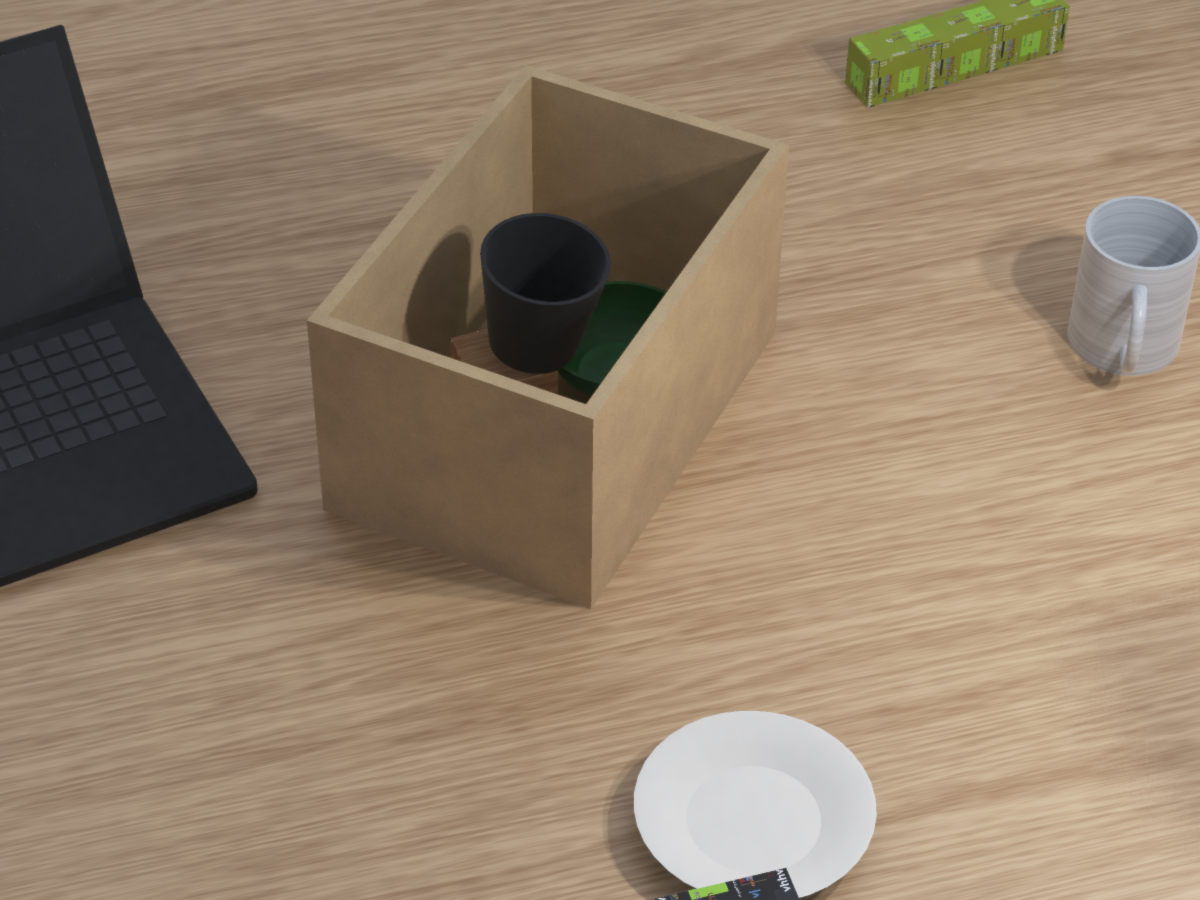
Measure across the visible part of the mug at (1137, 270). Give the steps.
Actual span ≈ 12.6 cm
Edges: (1119, 374), (1150, 197)
Apparent span = √((1150 − 1119)² + (374 − 197)²) = 180 px
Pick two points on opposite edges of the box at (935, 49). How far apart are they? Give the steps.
Actual span ≈ 18.9 cm
Edges: (846, 76), (1068, 11)
Apparent span = √((1068 − 846)² + (76 − 11)²) = 231 px
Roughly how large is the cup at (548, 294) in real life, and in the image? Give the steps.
Actual span ≈ 10.6 cm
Edges: (540, 213), (556, 370)
Apparent span = √((556 − 540)² + (370 − 213)²) = 158 px
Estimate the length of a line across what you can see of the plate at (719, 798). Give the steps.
Actual span ≈ 14.5 cm
Edges: (634, 792), (875, 811)
Apparent span = √((875 − 634)² + (811 − 792)²) = 242 px
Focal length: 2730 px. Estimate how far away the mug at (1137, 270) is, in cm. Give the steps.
Distance = focal length × actual span ÷ apparent span = 2730 × 12.6 ÷ 180 = 191.1 cm
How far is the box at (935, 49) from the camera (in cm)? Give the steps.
Distance = focal length × actual span ÷ apparent span = 2730 × 18.9 ÷ 231 = 223.4 cm
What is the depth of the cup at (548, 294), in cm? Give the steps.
Distance = focal length × actual span ÷ apparent span = 2730 × 10.6 ÷ 158 = 183.2 cm
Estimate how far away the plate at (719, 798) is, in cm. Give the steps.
Distance = focal length × actual span ÷ apparent span = 2730 × 14.5 ÷ 242 = 163.6 cm
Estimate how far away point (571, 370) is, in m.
1.870
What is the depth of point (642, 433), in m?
1.750
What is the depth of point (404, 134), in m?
2.124
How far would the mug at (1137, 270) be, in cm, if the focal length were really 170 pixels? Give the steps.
Distance = focal length × actual span ÷ apparent span = 170 × 12.6 ÷ 180 = 11.9 cm
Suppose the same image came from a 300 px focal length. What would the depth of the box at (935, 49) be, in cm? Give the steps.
Distance = focal length × actual span ÷ apparent span = 300 × 18.9 ÷ 231 = 24.5 cm
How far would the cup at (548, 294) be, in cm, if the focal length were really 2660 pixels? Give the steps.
Distance = focal length × actual span ÷ apparent span = 2660 × 10.6 ÷ 158 = 178.5 cm
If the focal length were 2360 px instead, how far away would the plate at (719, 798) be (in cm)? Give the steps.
Distance = focal length × actual span ÷ apparent span = 2360 × 14.5 ÷ 242 = 141.4 cm
